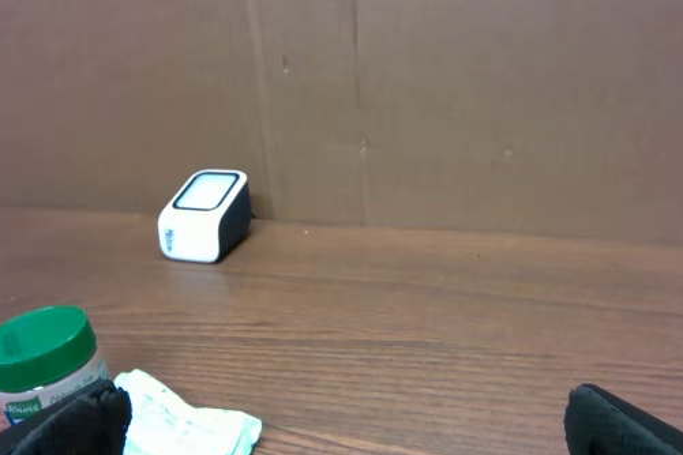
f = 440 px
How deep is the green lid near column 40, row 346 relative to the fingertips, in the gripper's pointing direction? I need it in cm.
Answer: around 15.9 cm
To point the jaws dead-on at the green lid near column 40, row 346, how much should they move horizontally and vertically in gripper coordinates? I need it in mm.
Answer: left 207 mm and down 109 mm
